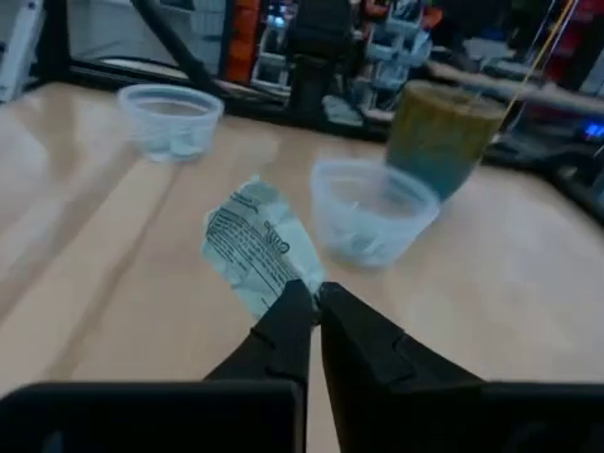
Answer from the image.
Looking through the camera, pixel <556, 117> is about 412.3 centimeters away.
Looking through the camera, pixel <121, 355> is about 21.0 centimeters away.
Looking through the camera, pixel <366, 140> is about 60.4 centimeters away.
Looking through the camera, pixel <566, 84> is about 232.1 centimeters away.
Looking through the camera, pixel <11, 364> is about 19.0 centimeters away.
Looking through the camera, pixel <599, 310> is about 35.4 centimeters away.
